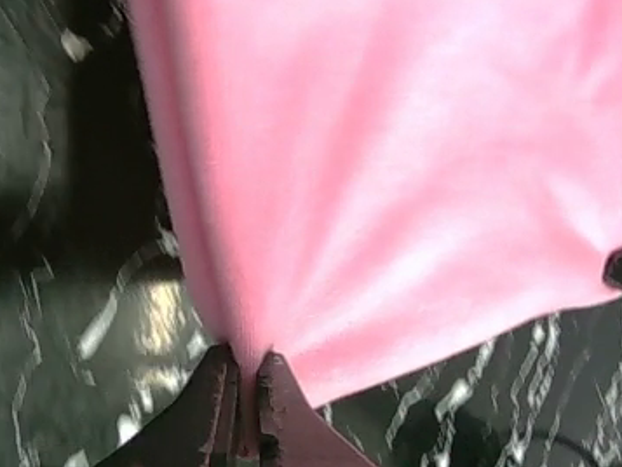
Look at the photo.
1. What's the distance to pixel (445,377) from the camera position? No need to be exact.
29 cm
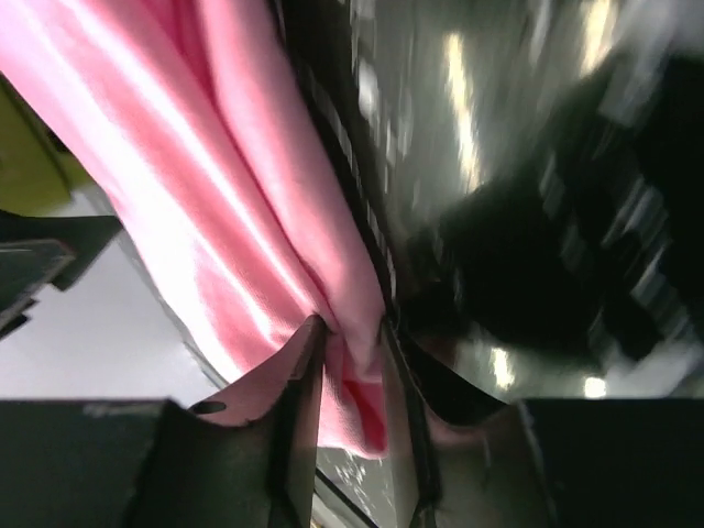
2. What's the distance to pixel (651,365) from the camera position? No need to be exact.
8 cm
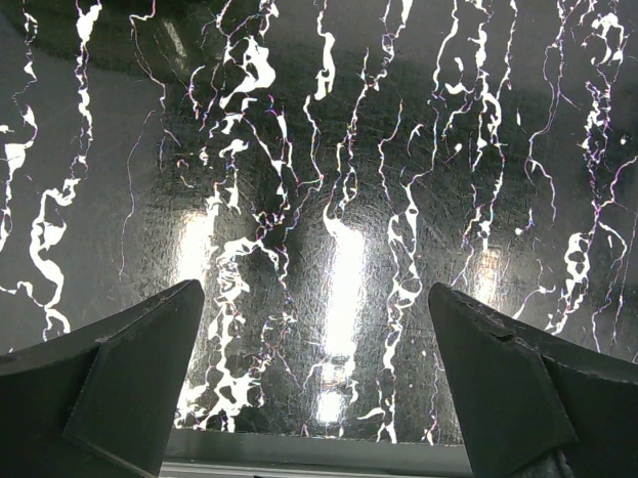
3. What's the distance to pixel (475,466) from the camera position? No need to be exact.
11 cm
